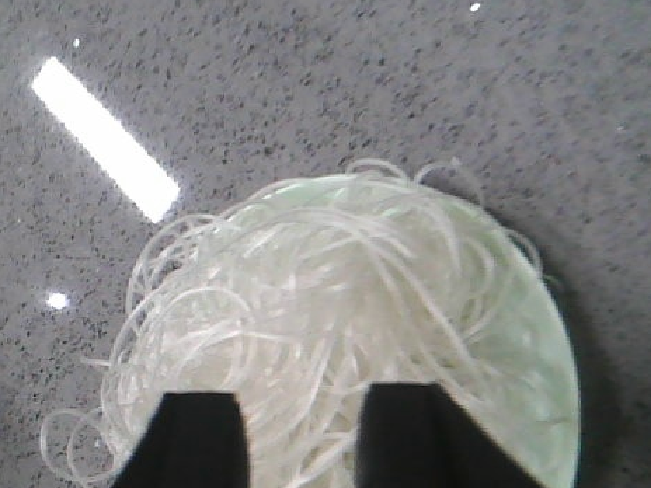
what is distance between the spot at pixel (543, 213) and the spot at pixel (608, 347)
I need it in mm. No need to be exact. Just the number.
54
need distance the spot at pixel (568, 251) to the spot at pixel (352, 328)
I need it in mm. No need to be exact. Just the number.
89
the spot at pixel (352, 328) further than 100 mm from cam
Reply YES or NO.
YES
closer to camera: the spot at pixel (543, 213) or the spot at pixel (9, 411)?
spot at pixel (543, 213)
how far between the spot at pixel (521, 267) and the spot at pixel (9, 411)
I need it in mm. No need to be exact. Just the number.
271
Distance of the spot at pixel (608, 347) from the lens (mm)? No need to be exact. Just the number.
243
